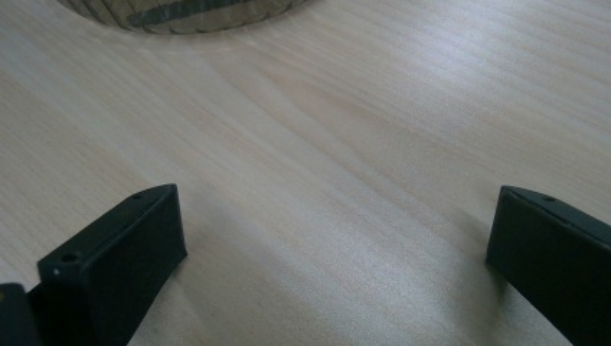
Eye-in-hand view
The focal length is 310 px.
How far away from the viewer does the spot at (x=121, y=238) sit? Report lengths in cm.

6.0 cm

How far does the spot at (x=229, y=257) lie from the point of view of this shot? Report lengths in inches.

3.8 in

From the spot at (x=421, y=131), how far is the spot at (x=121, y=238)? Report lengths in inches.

4.0 in

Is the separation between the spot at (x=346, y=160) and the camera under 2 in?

no

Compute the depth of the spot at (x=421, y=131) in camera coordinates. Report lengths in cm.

11.7 cm

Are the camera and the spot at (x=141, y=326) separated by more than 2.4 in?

yes

